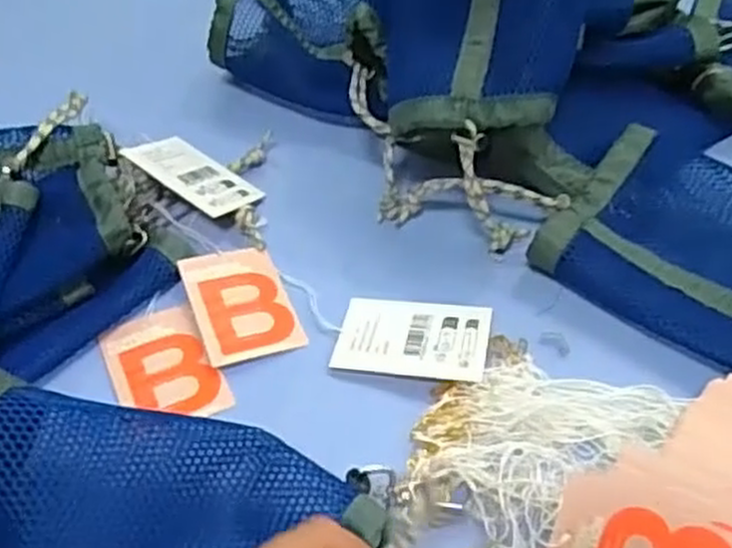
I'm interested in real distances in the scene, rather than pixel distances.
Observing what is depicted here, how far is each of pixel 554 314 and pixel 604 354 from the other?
36 mm

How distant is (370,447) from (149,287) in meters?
0.17

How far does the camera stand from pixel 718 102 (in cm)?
55.4

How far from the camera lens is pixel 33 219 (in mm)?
459

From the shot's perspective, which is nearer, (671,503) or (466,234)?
(671,503)

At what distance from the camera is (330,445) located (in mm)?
394

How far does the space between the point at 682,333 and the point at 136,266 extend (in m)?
0.31

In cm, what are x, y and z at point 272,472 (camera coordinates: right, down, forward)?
(-4.3, 9.1, 36.3)

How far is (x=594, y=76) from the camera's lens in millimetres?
592

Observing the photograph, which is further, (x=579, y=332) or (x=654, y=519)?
(x=579, y=332)

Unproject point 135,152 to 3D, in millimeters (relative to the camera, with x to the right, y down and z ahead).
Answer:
(-146, -77, 502)

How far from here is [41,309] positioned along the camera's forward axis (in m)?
0.44

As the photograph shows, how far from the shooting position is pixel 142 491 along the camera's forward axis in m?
0.34

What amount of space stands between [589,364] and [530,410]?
0.197 feet

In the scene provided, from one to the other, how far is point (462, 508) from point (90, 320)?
0.23 metres

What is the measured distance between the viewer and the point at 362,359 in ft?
1.41

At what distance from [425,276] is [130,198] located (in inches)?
7.46

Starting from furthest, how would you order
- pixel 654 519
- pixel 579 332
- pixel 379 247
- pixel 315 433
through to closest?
pixel 379 247
pixel 579 332
pixel 315 433
pixel 654 519

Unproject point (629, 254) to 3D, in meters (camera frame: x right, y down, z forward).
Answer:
(0.148, -0.011, 0.456)

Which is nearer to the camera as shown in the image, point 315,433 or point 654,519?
point 654,519

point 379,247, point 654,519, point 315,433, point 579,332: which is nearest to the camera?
point 654,519

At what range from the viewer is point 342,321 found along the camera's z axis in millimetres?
450

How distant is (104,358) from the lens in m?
0.43
